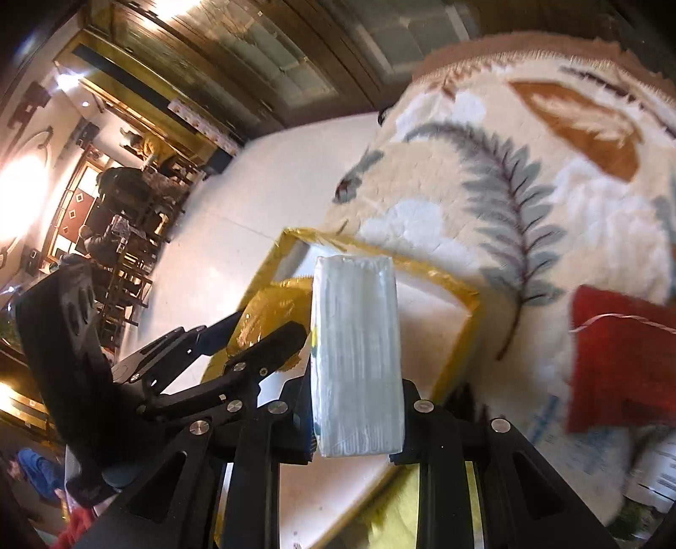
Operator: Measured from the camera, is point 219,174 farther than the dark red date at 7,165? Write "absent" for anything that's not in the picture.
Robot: absent
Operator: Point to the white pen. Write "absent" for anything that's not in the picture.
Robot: absent
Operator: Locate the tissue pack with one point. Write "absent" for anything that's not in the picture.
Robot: 355,355
